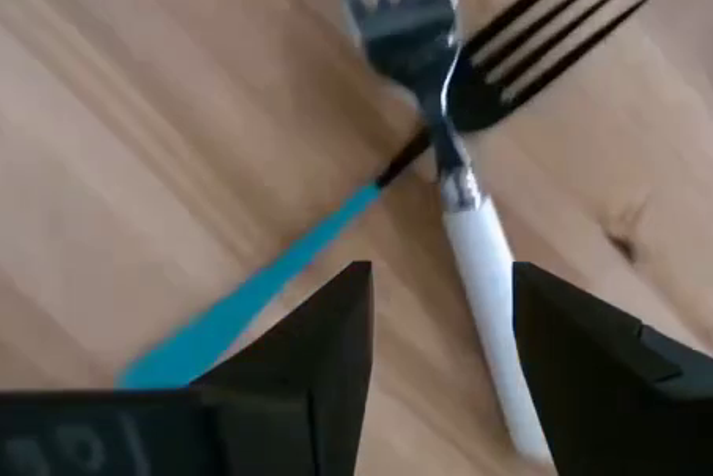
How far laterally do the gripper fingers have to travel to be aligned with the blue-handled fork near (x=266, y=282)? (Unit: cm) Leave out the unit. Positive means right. -4.7
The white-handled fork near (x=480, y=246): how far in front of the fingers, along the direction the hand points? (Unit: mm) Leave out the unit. 28
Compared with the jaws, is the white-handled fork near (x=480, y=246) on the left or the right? right
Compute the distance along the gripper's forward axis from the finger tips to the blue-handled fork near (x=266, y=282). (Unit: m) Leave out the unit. 0.028
